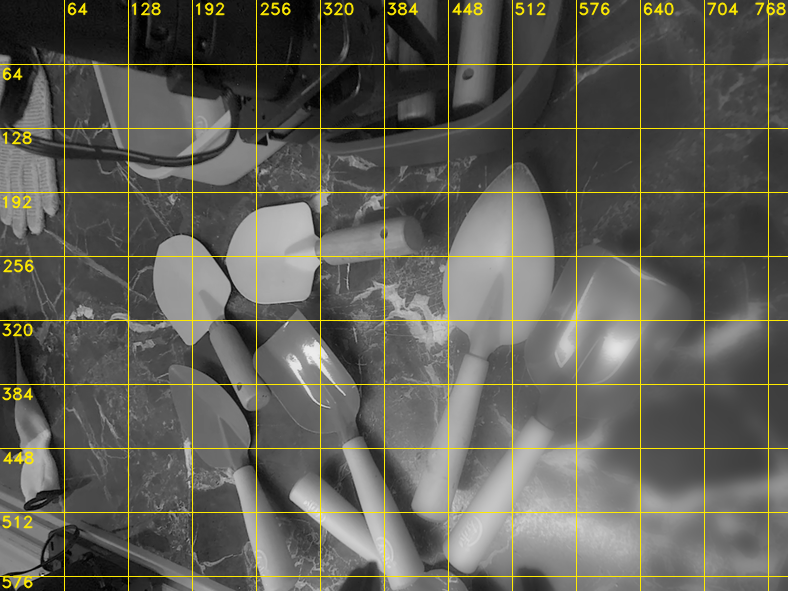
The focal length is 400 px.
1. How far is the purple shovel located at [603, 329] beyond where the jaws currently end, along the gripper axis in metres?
0.150 m
